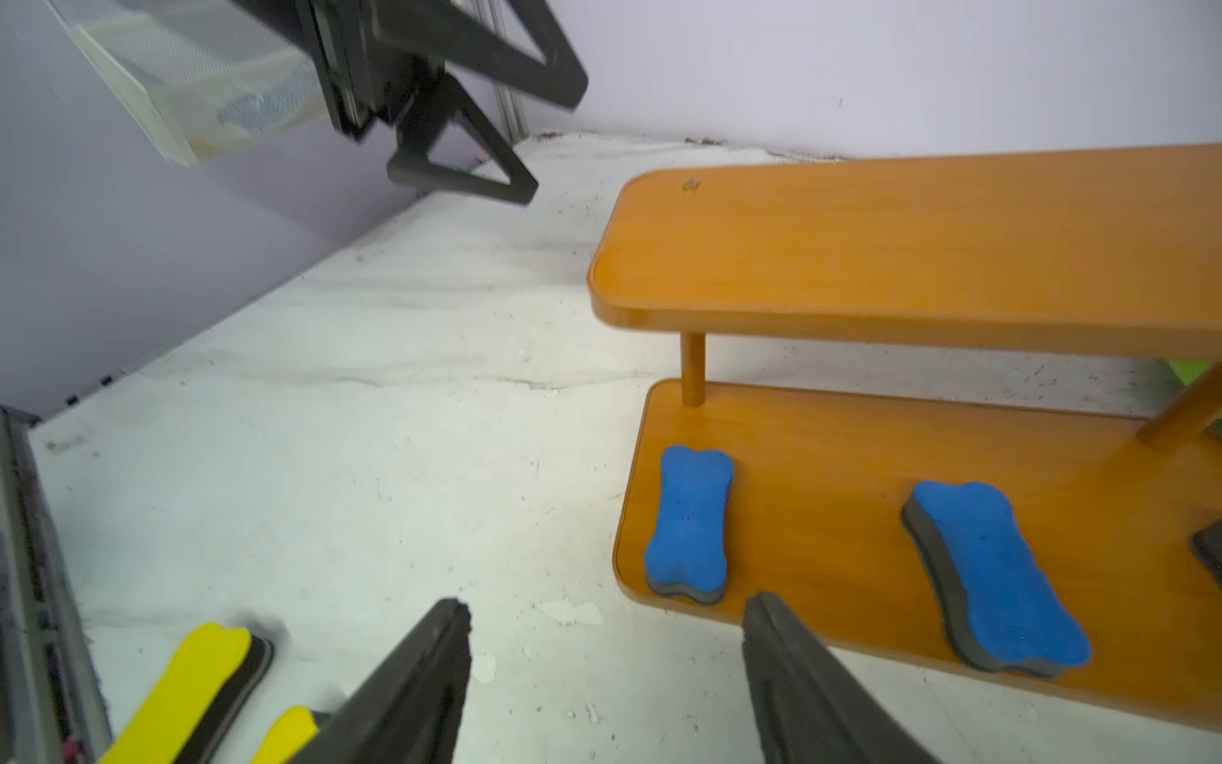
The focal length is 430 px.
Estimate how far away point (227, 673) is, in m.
0.20
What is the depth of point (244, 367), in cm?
40.1
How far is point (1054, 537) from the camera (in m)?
0.20
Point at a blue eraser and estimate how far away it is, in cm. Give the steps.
Position in the image: (685, 555)
Edge pixels: (682, 594), (701, 451)
Span in the image = √((701 - 682)² + (594 - 451)²) = 144 px
Physical span ≈ 6.7 cm
Distance = focal length · physical span / span in the image = 430 · 6.7 / 144 = 20.0 cm
